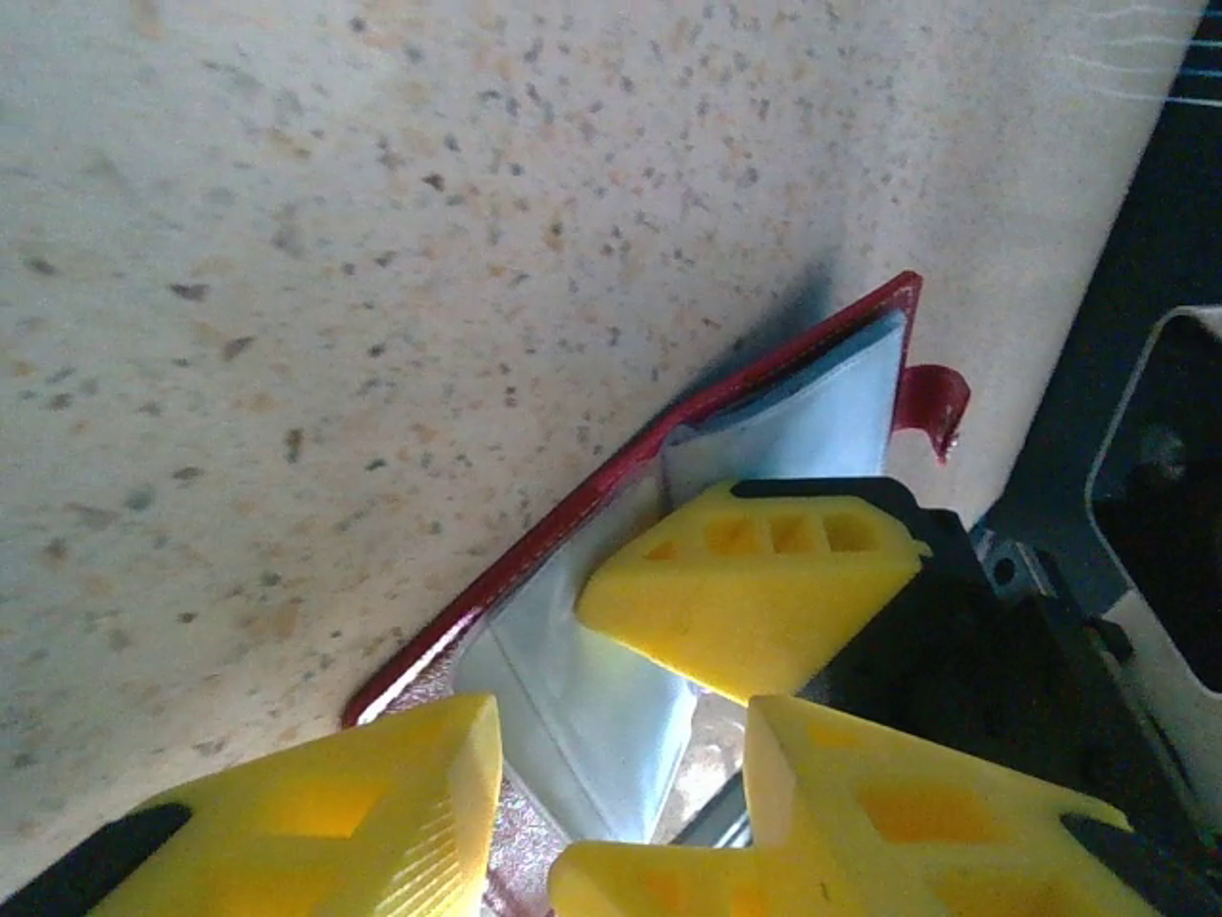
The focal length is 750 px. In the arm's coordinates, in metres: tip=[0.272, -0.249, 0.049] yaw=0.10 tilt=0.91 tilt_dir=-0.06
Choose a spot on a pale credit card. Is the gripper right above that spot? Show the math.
Pale credit card: at (592, 707)
Going straight down, the gripper lands at: (417, 590)
Offset right in the picture ≈ 0.031 m
Offset up in the picture ≈ -0.054 m
Picture right, in the arm's axes = (cos(yaw), sin(yaw)) = (cos(0.10), sin(0.10)) = (0.995, 0.100)
Picture up, in the arm's axes = (-sin(yaw), cos(yaw)) = (-0.100, 0.995)
Move = offset right · picture right + offset up · picture up = 0.031 · (0.995, 0.100) + (-0.054) · (-0.100, 0.995) = (0.036, -0.051) m
New position = tip + move = (0.272, -0.249) + (0.036, -0.051) = (0.308, -0.300) m
Distance to move = √(0.036² + (-0.051)²) = 0.062 m
Lined up (within 0.02 m)? 0.062 ≥ 0.02, so no
